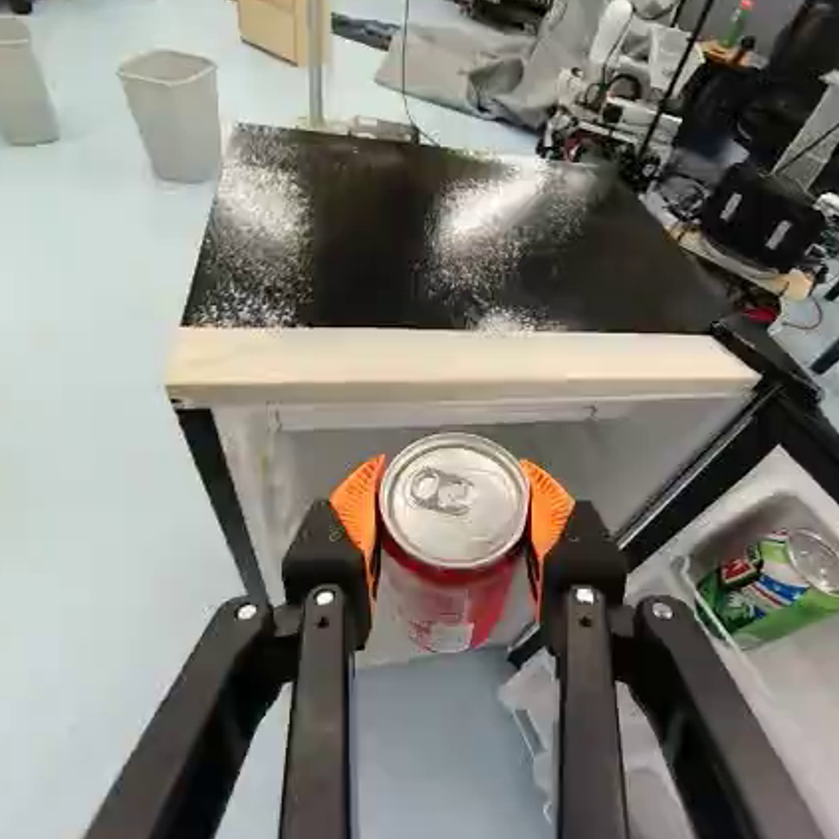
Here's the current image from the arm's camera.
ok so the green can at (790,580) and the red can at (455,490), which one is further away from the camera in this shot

The green can is further.

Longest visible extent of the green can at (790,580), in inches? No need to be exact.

Roughly 4 inches at its longest.

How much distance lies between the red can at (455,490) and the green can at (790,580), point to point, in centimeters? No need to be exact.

Estimated: 32 centimeters.

